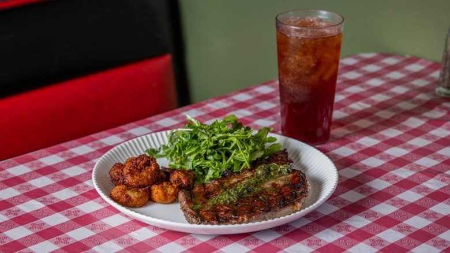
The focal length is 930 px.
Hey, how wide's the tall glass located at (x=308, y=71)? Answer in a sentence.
To fit around the tall glass located at (x=308, y=71), the fingers should spread 2.9 inches.

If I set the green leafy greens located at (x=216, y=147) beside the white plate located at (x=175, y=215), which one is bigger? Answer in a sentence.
Comparing the green leafy greens located at (x=216, y=147) and the white plate located at (x=175, y=215), the one that measures more along its longest axis is the white plate.

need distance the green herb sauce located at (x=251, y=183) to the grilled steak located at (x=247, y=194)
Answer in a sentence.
A string stretched from the green herb sauce located at (x=251, y=183) to the grilled steak located at (x=247, y=194) would measure 1.0 inches.

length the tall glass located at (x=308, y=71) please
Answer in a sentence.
A ruler laid along the tall glass located at (x=308, y=71) would read about 6.6 inches.

